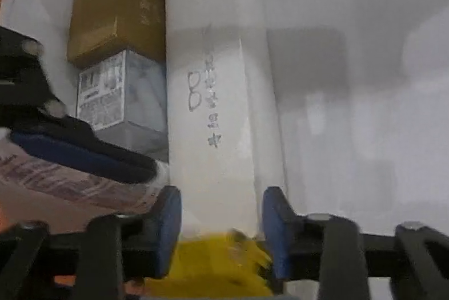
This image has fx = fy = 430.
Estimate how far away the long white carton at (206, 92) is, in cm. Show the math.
True size ≈ 5.4 cm
Edges: (167, 94), (274, 89)
Size in the image = sqrt((274 - 167)^2 + (94 - 89)^2) = 107 px
Depth = focal length * true size / size in the image = 430 * 5.4 / 107 = 21.7 cm
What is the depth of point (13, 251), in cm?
7.7
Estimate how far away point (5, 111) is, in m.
0.142
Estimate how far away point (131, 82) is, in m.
0.220
